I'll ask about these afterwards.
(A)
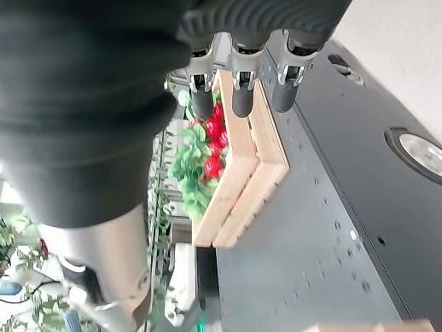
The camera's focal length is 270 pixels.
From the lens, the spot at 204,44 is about 13.7 cm away.
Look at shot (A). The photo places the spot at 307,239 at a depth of 49.9 cm.
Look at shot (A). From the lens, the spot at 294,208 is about 56.3 cm away.
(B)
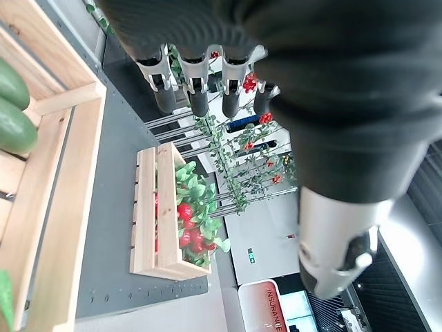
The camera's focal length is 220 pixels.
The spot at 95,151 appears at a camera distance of 33.8 cm.
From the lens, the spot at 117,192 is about 63.3 cm away.
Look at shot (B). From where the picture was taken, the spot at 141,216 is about 68.4 cm away.
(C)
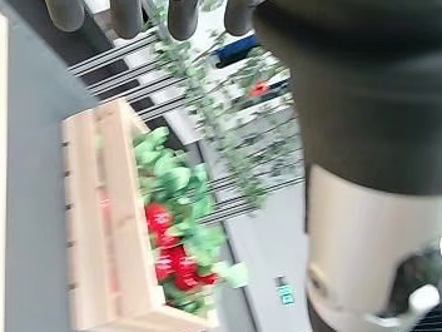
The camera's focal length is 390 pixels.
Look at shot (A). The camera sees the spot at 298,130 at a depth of 59.2 cm.
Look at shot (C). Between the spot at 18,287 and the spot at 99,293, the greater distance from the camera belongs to the spot at 99,293.
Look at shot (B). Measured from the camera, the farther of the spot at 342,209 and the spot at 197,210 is the spot at 197,210.
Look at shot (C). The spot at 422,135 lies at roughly 6.5 cm from the camera.
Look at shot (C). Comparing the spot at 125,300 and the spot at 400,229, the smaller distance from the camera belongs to the spot at 400,229.
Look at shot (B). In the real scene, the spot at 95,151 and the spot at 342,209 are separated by 36.4 cm, point to point.
